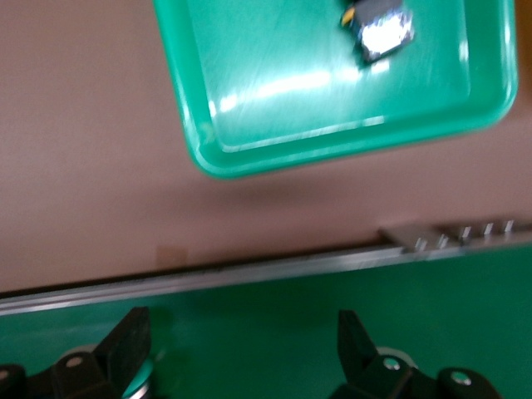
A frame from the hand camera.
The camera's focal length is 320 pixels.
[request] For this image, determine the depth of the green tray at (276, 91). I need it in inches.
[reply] 10.4 inches.
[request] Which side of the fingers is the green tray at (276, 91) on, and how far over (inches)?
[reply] Right 0.7 inches.
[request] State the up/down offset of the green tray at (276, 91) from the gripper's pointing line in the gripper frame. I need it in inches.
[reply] Up 5.4 inches.
